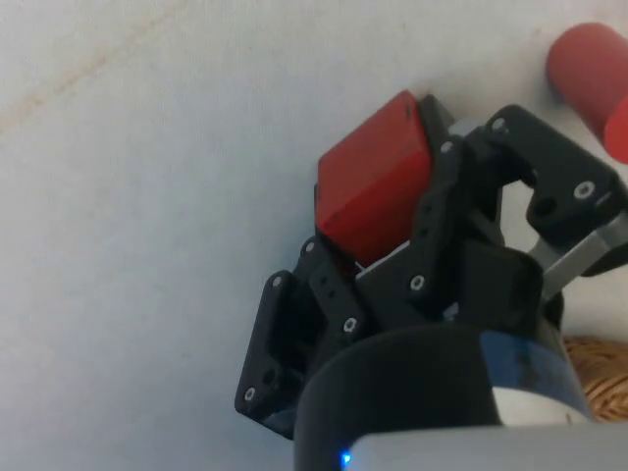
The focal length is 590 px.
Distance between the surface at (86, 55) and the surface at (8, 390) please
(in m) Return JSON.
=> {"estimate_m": 0.224}
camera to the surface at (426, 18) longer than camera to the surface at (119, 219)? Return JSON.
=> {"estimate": false}
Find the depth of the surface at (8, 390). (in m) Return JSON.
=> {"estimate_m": 0.360}
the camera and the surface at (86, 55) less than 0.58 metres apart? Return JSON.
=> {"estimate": true}
